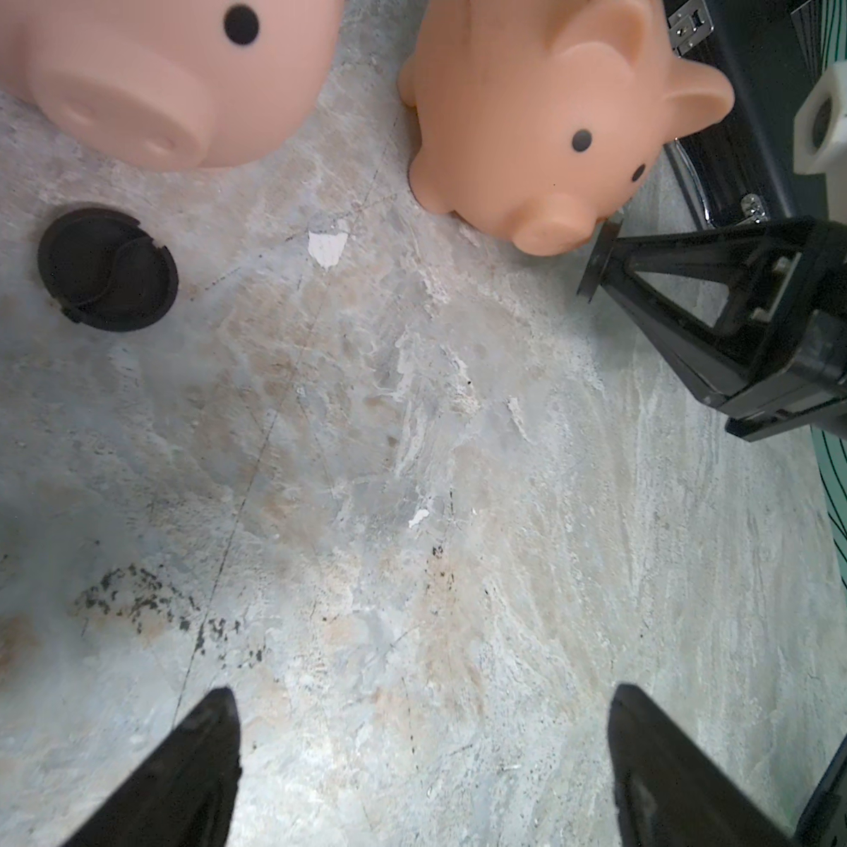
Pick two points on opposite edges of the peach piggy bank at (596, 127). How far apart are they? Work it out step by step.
True size: about 11.3 cm
Endpoints: (420, 127), (704, 127)
Apparent size = 704 - 420 = 284 px
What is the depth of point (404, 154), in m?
0.23
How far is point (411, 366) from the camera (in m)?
0.22
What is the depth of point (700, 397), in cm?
21.7
